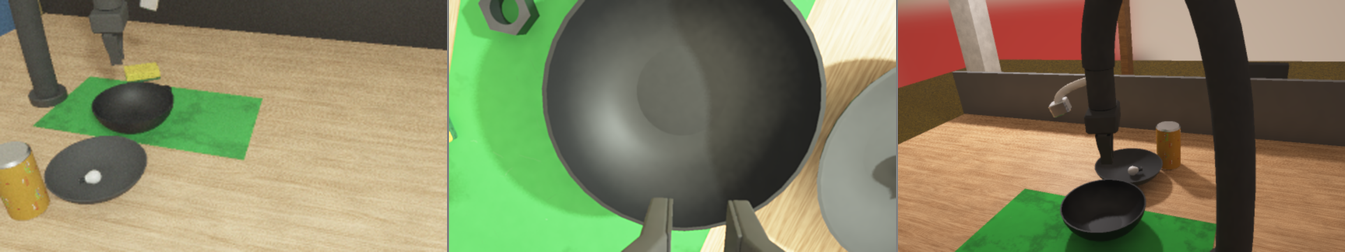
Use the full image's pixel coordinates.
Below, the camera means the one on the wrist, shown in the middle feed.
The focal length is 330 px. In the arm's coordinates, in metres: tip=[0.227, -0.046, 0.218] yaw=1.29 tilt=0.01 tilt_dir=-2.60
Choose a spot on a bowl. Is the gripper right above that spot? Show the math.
Bowl: at (683, 104)
Going straight down, the gripper lands at: (688, 114)
Gap right in the picture: about -0.003 m
Gap up in the picture: about 0.008 m
Picture right, in the arm's axes = (cos(yaw), sin(yaw)) = (cos(1.29), sin(1.29)) = (0.277, 0.961)
Picture up, in the arm's axes = (-sin(yaw), cos(yaw)) = (-0.961, 0.277)
Move = gap right * picture right + gap up * picture up = -0.003 * (0.277, 0.961) + 0.008 * (-0.961, 0.277) = (-0.009, -0.001) m
Goal = tip + move = (0.227, -0.046) + (-0.009, -0.001) = (0.218, -0.047) m
Length of the move = sqrt((-0.009)^2 + (-0.001)^2) = 0.009 m
Lined up (within 0.02 m)? 0.009 < 0.02, so yes
